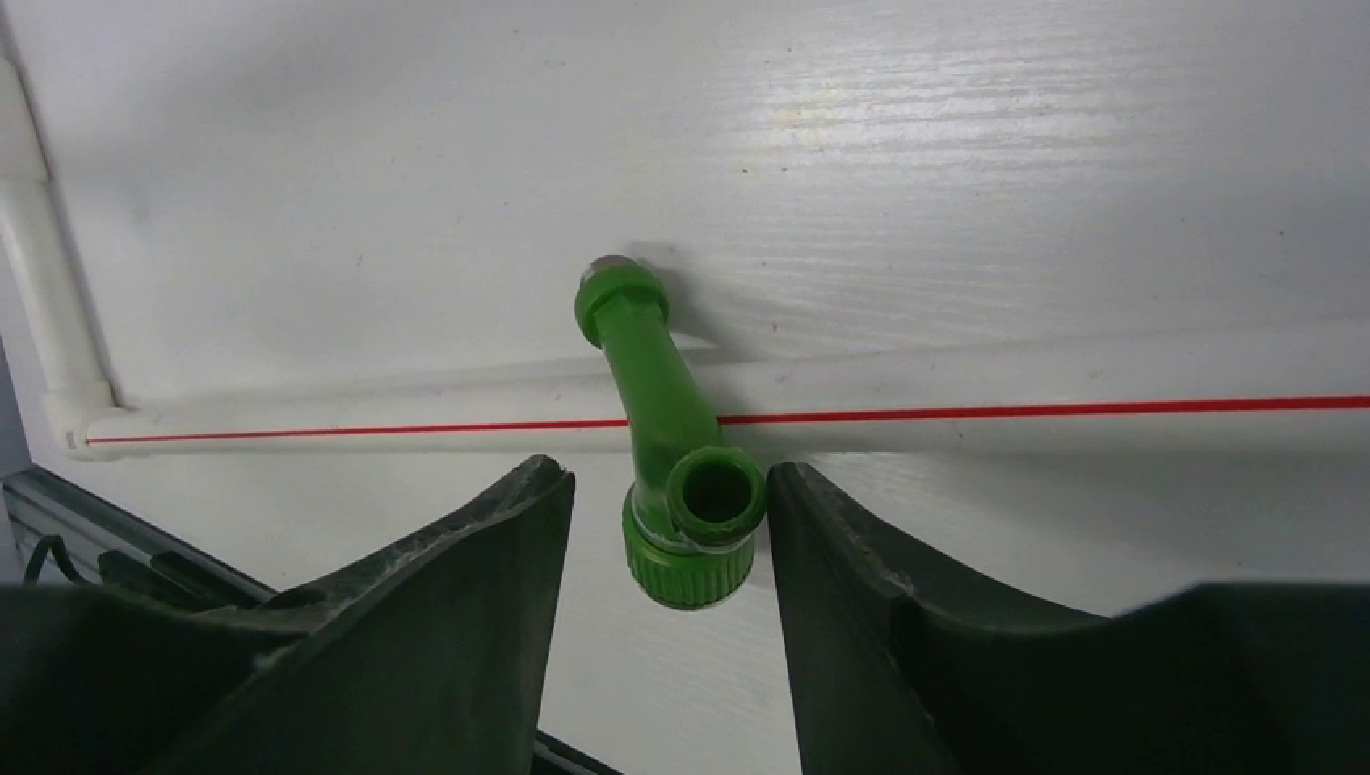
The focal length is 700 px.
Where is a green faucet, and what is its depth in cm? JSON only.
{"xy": [697, 493], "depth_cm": 14.4}
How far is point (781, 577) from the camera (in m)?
0.13
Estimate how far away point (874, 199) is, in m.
0.18
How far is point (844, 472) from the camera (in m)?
0.20
